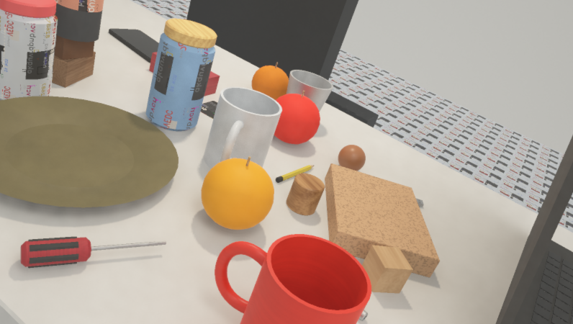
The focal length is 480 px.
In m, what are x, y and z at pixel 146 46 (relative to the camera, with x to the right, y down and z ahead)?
(-0.252, -0.208, 0.854)

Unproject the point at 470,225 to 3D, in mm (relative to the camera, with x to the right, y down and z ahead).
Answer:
(259, 89, 669)

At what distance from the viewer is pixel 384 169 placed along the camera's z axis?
29.09 inches

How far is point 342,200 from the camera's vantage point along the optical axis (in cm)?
56.0

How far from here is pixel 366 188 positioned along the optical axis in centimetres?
60.7

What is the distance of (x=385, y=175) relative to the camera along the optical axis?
2.370 ft

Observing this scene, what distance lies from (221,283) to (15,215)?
195 millimetres

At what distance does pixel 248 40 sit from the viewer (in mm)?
2109

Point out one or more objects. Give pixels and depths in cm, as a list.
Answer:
- plate (71,152): 51.1 cm
- box (377,217): 55.2 cm
- cube (386,268): 46.2 cm
- jar (181,74): 58.8 cm

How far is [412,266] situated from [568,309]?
7.40 inches

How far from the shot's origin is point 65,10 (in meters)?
0.595

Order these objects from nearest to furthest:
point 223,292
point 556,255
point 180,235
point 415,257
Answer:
1. point 223,292
2. point 180,235
3. point 415,257
4. point 556,255

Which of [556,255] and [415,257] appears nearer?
[415,257]

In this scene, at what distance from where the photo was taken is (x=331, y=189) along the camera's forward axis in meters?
0.589

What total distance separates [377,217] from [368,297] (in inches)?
9.15

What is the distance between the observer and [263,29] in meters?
2.057

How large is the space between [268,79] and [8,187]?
0.459 m

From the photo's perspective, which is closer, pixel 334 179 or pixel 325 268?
pixel 325 268
